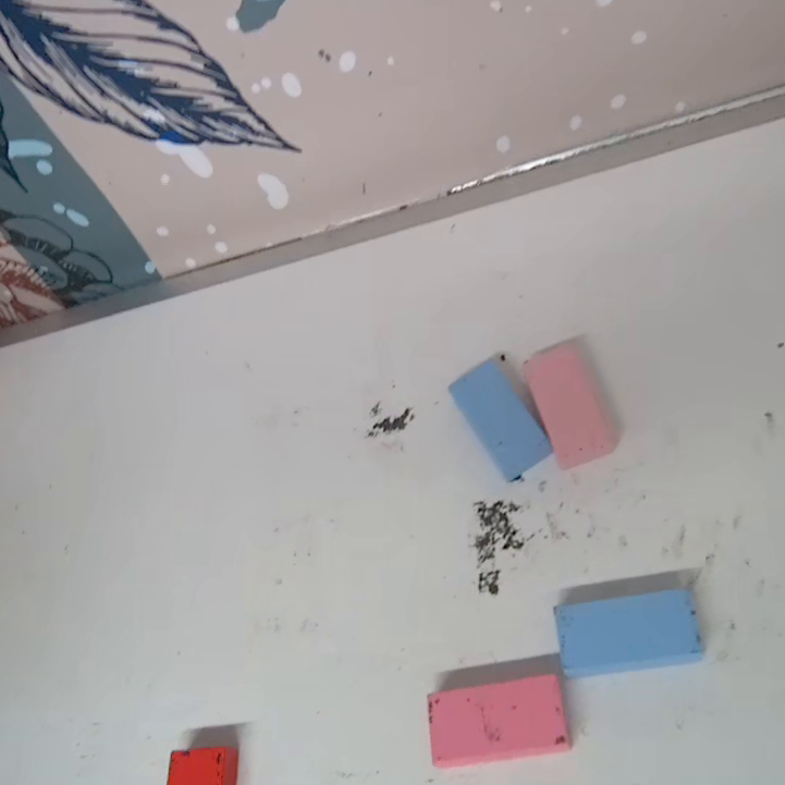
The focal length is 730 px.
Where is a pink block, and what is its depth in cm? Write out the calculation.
Pixel: (501, 721)
Endpoints: (430, 733), (564, 711)
Span in the image = √((564 − 430)² + (733 − 711)²) = 136 px
True span ≈ 6.0 cm
Depth = focal length × true span / span in the image = 730 × 6.0 / 136 = 32.2 cm
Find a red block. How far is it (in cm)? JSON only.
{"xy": [204, 770], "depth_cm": 34.7}
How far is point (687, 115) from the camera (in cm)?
50.0
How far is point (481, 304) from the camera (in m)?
0.451
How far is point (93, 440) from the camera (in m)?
0.486
